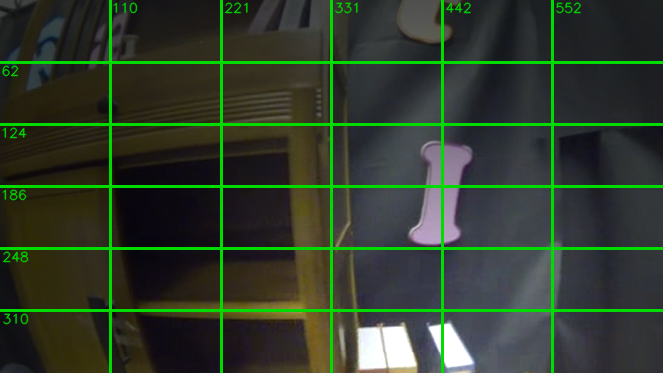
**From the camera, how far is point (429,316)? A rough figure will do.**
~984 millimetres.

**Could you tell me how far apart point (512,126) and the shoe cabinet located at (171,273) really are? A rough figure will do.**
~962 millimetres.

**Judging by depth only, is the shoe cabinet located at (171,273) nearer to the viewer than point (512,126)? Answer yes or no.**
Yes.

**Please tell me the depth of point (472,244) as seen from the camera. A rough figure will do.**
~999 millimetres.

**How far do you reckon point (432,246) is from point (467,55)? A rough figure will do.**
~631 millimetres.

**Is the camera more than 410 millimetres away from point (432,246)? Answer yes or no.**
Yes.

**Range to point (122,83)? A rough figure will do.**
~460 millimetres.

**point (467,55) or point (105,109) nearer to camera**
Point (105,109).

